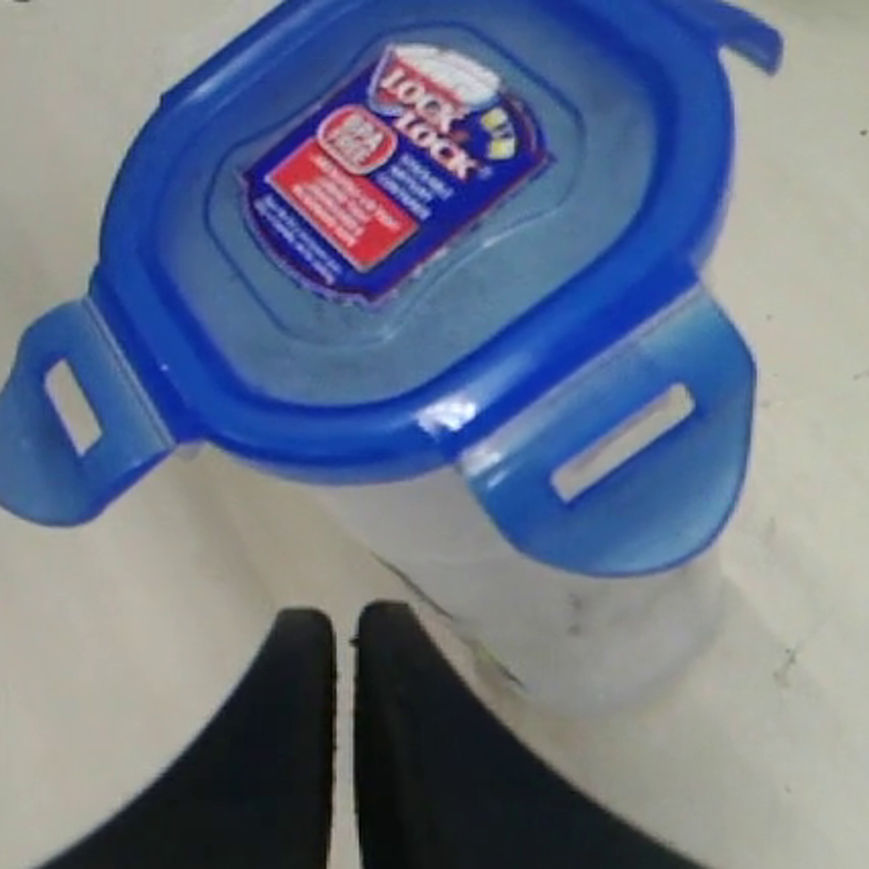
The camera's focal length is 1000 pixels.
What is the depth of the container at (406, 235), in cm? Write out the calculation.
True size ≈ 9.1 cm
Opposite edges: (123, 169), (751, 395)
Apparent size = √((751 − 123)² + (395 − 169)²) = 667 px
Depth = focal length × true size / apparent size = 1000 × 9.1 / 667 = 13.6 cm
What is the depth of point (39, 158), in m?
0.455
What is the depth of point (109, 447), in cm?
13.1
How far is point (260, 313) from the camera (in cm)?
12.9
